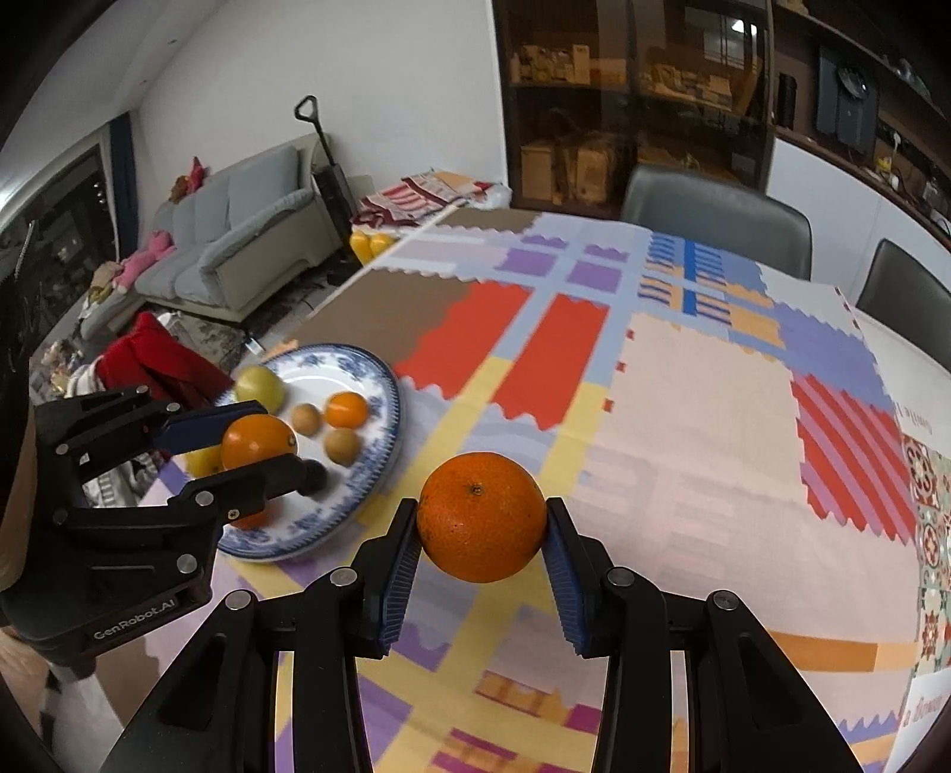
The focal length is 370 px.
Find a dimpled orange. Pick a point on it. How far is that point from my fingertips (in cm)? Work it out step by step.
Where the fingertips would meet: at (484, 511), depth ≈ 12.9 cm
Dimpled orange: at (480, 516), depth ≈ 9.5 cm
Forward = object depth - fingertip depth = 9.5 - 12.9 = -3.4 cm
Right of the fingertips ≈ -0.1 cm
Down from the fingertips ≈ -0.8 cm
Straight-line distance = √(forward² + right² + down²) = √((-3.4)² + (-0.1)² + (-0.8)²) = 3.5 cm
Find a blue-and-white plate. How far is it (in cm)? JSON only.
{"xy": [318, 371], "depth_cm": 32.3}
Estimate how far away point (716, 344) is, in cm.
31.3
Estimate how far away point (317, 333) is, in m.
0.38
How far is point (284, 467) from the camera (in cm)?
12.9
